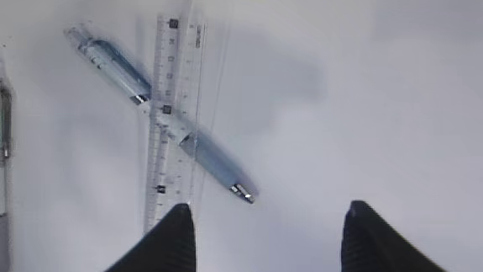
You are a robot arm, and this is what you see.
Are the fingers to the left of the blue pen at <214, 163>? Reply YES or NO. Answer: NO
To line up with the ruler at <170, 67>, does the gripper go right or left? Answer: left
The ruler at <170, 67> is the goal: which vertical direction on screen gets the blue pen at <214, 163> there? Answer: up
